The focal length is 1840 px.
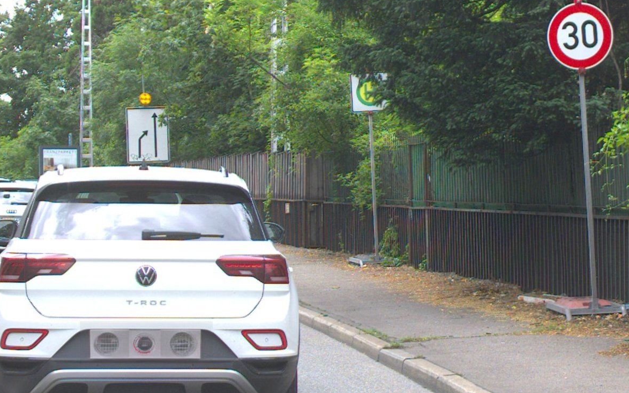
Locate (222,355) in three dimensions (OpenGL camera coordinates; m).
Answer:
(-0.48, -0.82, -9.54)

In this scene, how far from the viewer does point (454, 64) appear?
865 inches

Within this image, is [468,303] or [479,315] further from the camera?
[468,303]

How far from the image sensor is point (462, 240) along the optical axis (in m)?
24.8

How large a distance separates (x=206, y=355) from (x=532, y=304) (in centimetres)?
1019

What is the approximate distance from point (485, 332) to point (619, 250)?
2.55 m

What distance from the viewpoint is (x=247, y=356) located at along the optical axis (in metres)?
9.48

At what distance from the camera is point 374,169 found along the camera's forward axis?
29070 millimetres

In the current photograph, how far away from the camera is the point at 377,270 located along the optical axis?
87.4 ft

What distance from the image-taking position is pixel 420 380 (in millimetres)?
13753

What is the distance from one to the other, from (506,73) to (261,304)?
33.5 feet

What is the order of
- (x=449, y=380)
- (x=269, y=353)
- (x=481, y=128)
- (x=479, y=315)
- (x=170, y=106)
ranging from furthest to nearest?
(x=170, y=106) → (x=481, y=128) → (x=479, y=315) → (x=449, y=380) → (x=269, y=353)

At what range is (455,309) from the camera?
19171 mm

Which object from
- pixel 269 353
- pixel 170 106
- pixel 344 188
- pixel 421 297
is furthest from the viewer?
pixel 170 106

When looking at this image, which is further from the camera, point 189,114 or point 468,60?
point 189,114

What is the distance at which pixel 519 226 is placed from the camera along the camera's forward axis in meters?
21.8

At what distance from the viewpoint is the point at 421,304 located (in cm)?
1990

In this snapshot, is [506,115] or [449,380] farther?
[506,115]

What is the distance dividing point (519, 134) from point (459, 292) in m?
3.10

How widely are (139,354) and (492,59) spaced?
10.3 meters

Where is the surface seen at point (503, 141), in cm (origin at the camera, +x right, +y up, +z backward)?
(209, 60, -2021)

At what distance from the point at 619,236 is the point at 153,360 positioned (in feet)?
31.4

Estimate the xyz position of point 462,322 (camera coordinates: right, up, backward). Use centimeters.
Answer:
(140, -118, -1740)
